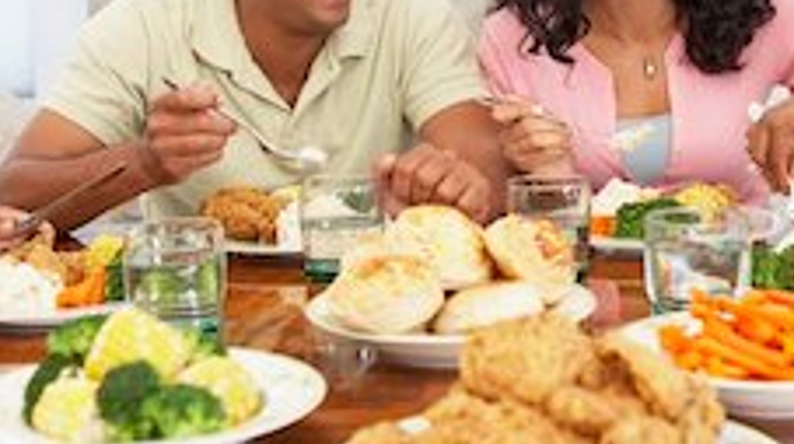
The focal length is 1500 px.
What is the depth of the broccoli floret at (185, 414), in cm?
96.4
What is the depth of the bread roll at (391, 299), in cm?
120.1
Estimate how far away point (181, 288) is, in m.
1.308
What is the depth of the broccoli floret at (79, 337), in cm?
105.1
